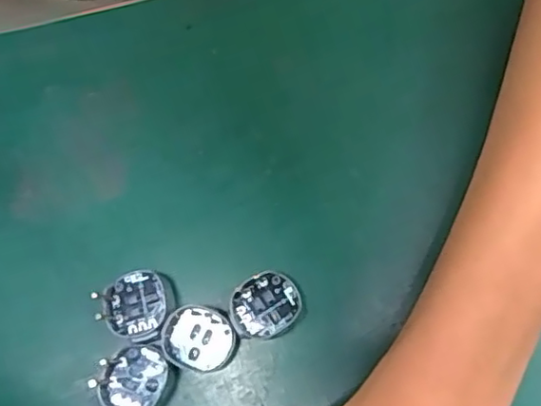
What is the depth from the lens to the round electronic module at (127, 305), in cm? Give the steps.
Edges: (90, 297), (174, 297)
Real size across the view ≈ 3.4 cm
Apparent size = 174 - 90 = 84 px
Focal length ≈ 600 px
Depth = focal length × real size / apparent size = 600 × 3.4 / 84 = 24.3 cm
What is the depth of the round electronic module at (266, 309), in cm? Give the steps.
Edges: (229, 305), (303, 305)
Real size across the view ≈ 3.0 cm
Apparent size = 303 - 229 = 74 px
Depth = focal length × real size / apparent size = 600 × 3.0 / 74 = 24.3 cm
